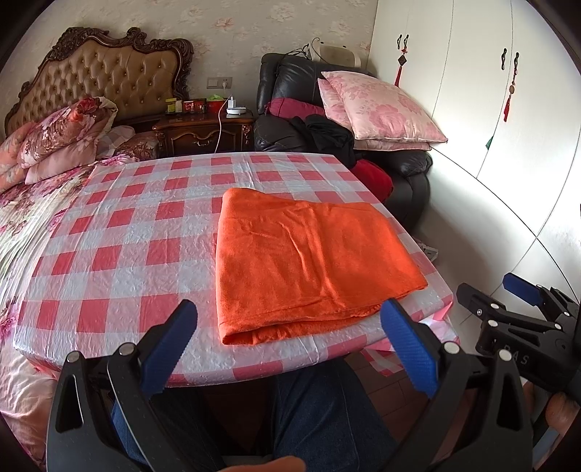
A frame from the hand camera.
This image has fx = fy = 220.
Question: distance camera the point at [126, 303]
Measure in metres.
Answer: About 0.234 m from the camera.

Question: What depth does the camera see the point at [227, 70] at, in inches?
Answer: 45.2 in, roughly.

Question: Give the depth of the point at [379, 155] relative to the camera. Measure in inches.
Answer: Estimated at 40.1 in.

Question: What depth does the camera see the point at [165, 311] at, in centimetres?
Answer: 24.1 cm from the camera.

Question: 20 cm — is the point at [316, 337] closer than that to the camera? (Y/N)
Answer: N

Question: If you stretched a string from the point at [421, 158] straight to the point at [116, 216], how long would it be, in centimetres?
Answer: approx 121.5 cm

